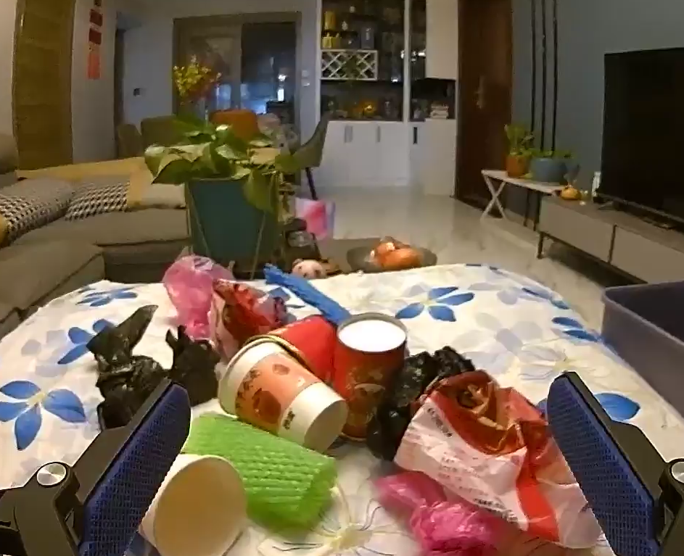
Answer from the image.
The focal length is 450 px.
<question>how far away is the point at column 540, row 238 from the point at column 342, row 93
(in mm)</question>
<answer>Roughly 3163 millimetres</answer>
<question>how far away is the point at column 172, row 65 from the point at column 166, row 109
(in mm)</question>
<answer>Roughly 508 millimetres</answer>
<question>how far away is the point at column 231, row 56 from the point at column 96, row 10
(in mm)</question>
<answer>Roughly 1780 millimetres</answer>
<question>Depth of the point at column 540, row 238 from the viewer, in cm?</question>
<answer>Roughly 241 centimetres</answer>
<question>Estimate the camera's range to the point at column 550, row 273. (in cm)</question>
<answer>Roughly 219 centimetres</answer>
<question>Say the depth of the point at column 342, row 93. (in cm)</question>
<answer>Roughly 469 centimetres</answer>
